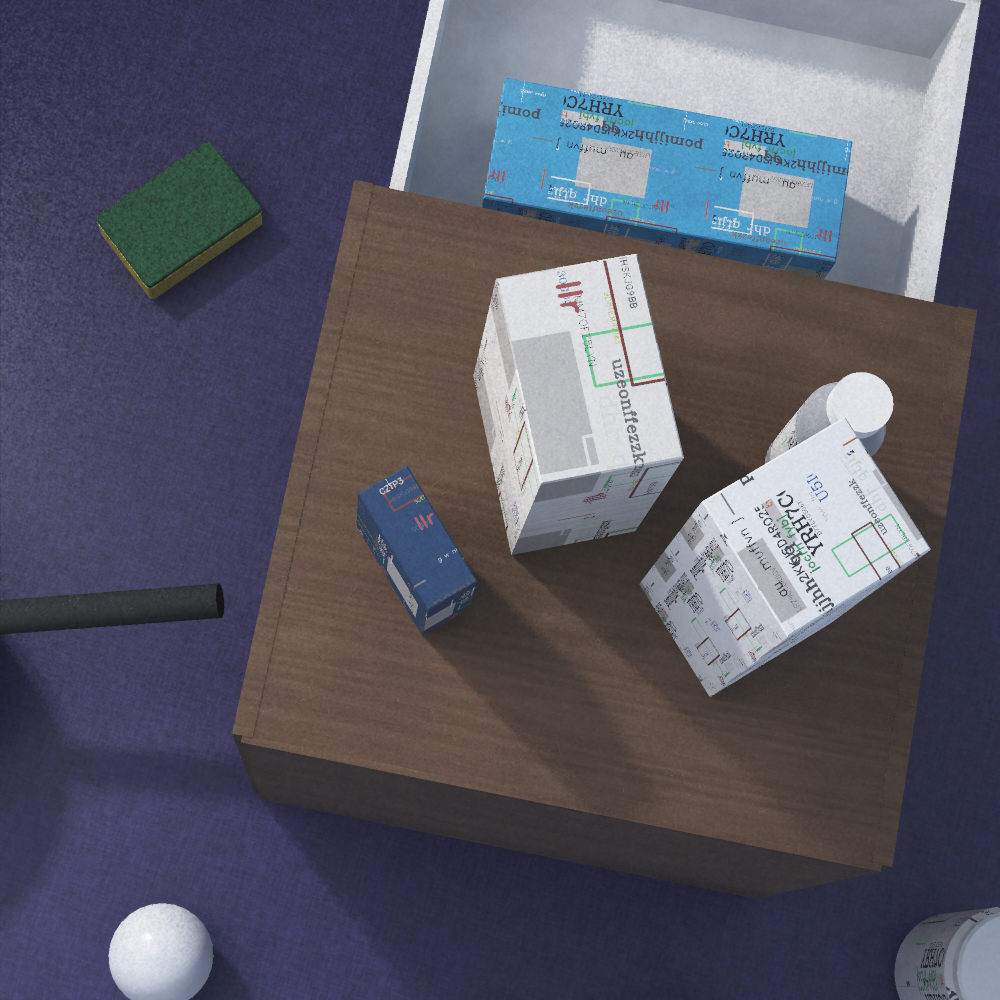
What is the depth value of the surface at <57, 626>? -> About 141 cm
How far away from the viewer does the box near <575, 403> sit? -> About 105 cm
Compute the depth of the sponge near <180, 220> in camera coordinates. -> About 157 cm
